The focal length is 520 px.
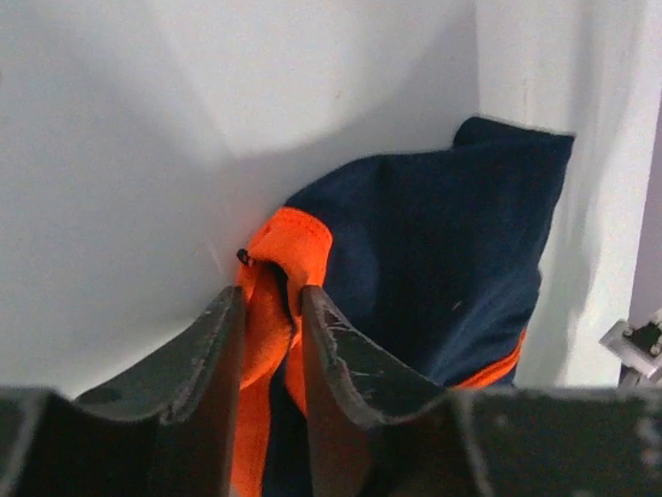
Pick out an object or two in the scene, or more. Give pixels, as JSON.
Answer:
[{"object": "orange band", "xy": [290, 246]}]

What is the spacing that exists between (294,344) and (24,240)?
7.8cm

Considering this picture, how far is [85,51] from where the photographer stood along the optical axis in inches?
3.94

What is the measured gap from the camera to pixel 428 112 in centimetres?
19.9

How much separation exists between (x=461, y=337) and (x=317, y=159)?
88mm

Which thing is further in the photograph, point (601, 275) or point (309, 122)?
point (601, 275)

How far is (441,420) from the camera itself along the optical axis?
41 mm

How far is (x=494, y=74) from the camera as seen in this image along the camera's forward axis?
0.229 metres

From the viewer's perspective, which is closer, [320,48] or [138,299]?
[138,299]

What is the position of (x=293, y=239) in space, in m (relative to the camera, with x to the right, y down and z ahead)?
(-0.011, -0.003, 0.146)

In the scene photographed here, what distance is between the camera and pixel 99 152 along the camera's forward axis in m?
0.108

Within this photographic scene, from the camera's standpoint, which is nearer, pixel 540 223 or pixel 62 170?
pixel 62 170

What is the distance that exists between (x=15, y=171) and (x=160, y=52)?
41 millimetres

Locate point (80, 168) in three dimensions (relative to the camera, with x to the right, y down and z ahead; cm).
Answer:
(-5.4, -1.7, 10.5)

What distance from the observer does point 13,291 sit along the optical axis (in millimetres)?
101

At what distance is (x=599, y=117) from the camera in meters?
0.346

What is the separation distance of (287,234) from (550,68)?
194 millimetres

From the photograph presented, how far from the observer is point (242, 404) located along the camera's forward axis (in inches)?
5.84
